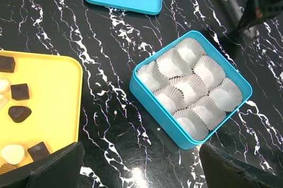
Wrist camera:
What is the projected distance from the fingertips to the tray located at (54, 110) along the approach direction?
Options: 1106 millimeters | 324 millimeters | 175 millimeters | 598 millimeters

175 millimeters

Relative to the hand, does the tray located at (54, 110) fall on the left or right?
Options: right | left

left

